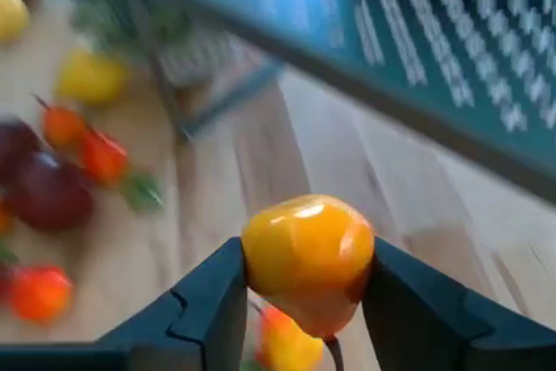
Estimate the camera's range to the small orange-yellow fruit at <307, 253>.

0.086 metres.

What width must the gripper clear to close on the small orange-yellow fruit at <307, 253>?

0.029 metres.

